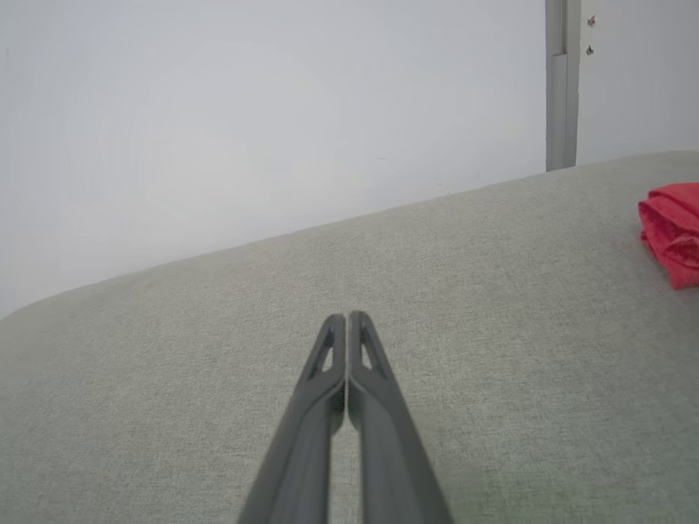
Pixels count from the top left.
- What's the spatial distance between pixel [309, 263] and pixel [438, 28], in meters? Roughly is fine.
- ~0.41 meters
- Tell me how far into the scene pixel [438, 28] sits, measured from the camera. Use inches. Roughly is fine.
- It's about 21 inches away.
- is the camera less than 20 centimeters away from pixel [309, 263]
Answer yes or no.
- No
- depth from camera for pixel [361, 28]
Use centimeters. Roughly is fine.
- That's 53 centimeters.
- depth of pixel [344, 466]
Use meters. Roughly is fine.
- Its depth is about 0.18 meters.
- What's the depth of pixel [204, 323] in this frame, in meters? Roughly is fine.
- The camera is 0.35 meters from pixel [204, 323].
